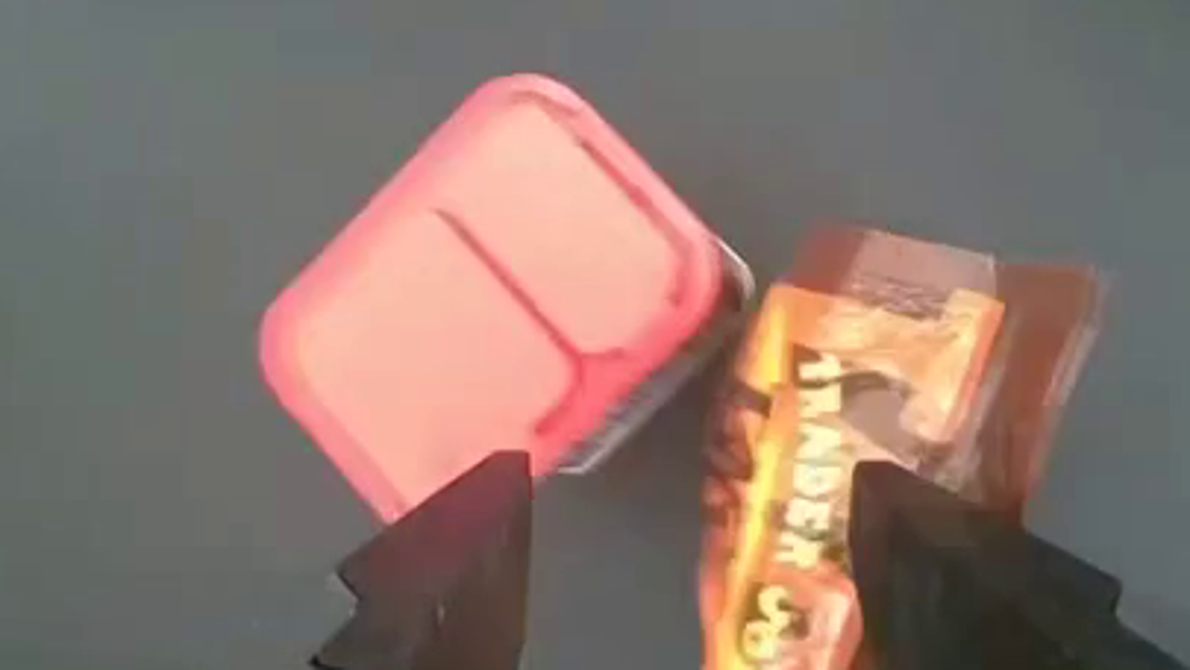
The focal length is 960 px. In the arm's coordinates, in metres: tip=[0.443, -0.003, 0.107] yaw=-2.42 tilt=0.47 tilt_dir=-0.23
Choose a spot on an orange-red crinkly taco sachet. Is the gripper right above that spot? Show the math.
Orange-red crinkly taco sachet: at (833, 515)
Where the gripper would land: (726, 470)
Gap right in the picture: about 0.014 m
Gap up in the picture: about -0.004 m
Picture right, in the arm's axes = (cos(yaw), sin(yaw)) = (cos(-2.42), sin(-2.42)) = (-0.751, -0.661)
Picture up, in the arm's axes = (-sin(yaw), cos(yaw)) = (0.661, -0.751)
Move = gap right * picture right + gap up * picture up = 0.014 * (-0.751, -0.661) + (-0.004) * (0.661, -0.751) = (-0.013, -0.006) m
Goal = tip + move = (0.443, -0.003) + (-0.013, -0.006) = (0.430, -0.009) m
Length of the move = sqrt((-0.013)^2 + (-0.006)^2) = 0.014 m
Lined up (within 0.02 m)? 0.014 < 0.02, so yes
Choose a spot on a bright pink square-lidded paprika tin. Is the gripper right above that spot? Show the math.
Bright pink square-lidded paprika tin: at (495, 295)
Where the gripper would land: (726, 470)
Gap right in the picture: about -0.036 m
Gap up in the picture: about 0.024 m
Picture right, in the arm's axes = (cos(yaw), sin(yaw)) = (cos(-2.42), sin(-2.42)) = (-0.751, -0.661)
Picture up, in the arm's axes = (-sin(yaw), cos(yaw)) = (0.661, -0.751)
Move = gap right * picture right + gap up * picture up = -0.036 * (-0.751, -0.661) + 0.024 * (0.661, -0.751) = (0.043, 0.006) m
Goal = tip + move = (0.443, -0.003) + (0.043, 0.006) = (0.486, 0.003) m
Length of the move = sqrt(0.043^2 + 0.006^2) = 0.043 m
Lined up (within 0.02 m)? 0.043 >= 0.02, so no
